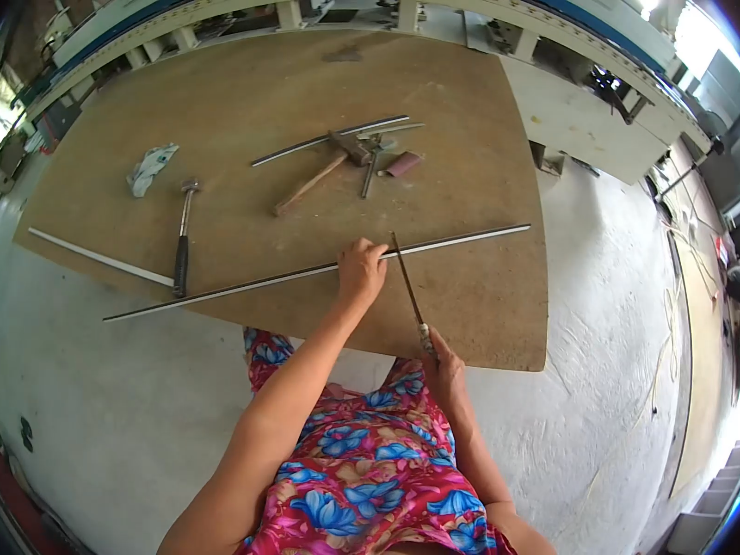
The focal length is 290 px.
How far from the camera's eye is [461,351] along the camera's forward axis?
1.611ft

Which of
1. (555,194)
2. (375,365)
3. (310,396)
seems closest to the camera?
(310,396)

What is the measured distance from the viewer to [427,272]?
1.755 ft

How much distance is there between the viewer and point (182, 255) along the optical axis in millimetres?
503

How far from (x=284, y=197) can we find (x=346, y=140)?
0.19 metres

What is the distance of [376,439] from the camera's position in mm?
357

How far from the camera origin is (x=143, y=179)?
544mm

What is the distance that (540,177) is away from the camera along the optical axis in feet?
4.09

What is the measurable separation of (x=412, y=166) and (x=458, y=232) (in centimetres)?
18.0

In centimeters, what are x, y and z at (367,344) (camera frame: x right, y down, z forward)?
(-0.4, 11.8, 49.5)

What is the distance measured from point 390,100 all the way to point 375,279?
1.753 feet

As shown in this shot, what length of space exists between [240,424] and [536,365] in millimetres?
522

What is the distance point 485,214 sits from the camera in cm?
56.9

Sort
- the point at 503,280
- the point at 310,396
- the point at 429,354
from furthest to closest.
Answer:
1. the point at 503,280
2. the point at 429,354
3. the point at 310,396

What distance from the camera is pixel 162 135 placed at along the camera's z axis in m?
0.61

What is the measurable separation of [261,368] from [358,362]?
20.17 inches

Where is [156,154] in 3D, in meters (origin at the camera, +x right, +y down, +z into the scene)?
(-0.573, -0.336, 0.561)

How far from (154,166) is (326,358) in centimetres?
68.1

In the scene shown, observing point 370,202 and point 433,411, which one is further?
point 370,202

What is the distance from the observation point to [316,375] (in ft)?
1.20

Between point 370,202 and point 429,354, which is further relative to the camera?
point 370,202

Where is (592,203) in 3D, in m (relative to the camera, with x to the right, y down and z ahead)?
(1.275, -0.420, 1.222)

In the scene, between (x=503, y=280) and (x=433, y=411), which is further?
(x=503, y=280)
